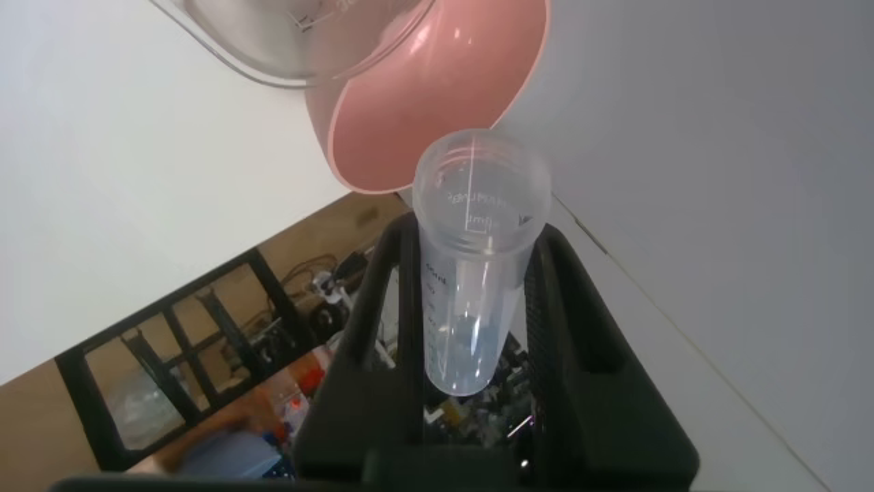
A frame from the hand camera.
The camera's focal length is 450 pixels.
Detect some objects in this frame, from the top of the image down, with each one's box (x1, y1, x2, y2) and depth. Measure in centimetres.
1. pink cup: [306, 0, 549, 194], 29.9 cm
2. black metal frame: [55, 249, 315, 472], 70.9 cm

